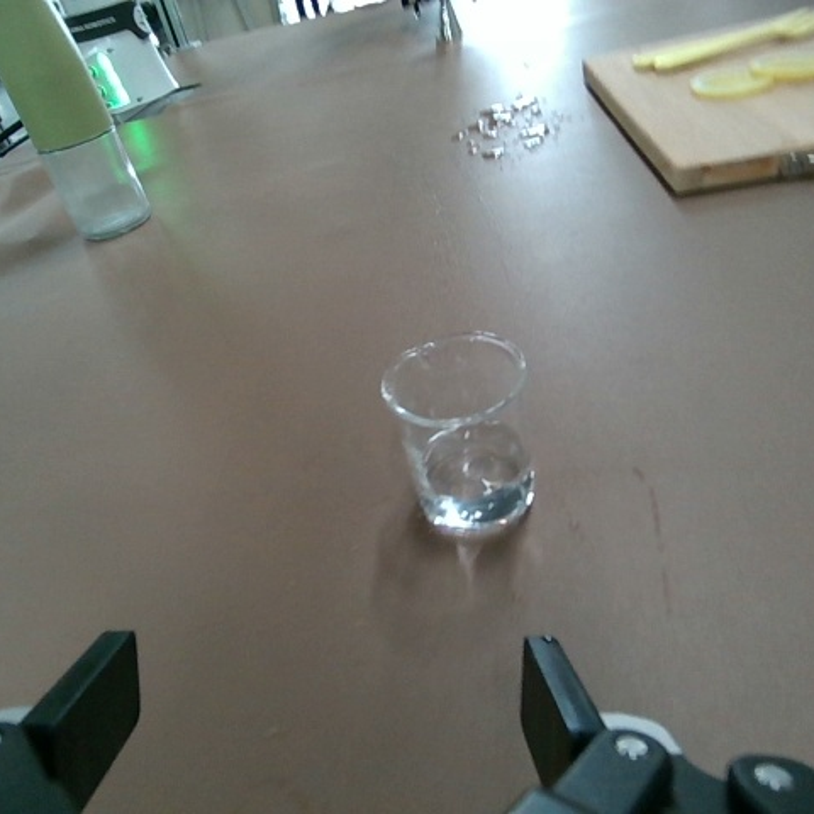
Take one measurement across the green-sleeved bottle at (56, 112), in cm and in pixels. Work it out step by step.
Physical size ≈ 6.6 cm
Endpoints: (26, 127), (98, 92)
Apparent size = √((98 - 26)² + (127 - 92)²) = 80 px
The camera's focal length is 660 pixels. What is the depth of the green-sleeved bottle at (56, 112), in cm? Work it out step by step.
Distance = focal length · physical size / apparent size = 660 · 6.6 / 80 = 54.5 cm
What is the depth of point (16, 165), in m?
0.95
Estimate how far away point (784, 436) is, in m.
0.24
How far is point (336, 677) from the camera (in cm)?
20.8
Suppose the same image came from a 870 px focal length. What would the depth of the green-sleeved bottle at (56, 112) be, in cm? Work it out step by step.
Distance = focal length · physical size / apparent size = 870 · 6.6 / 80 = 71.8 cm
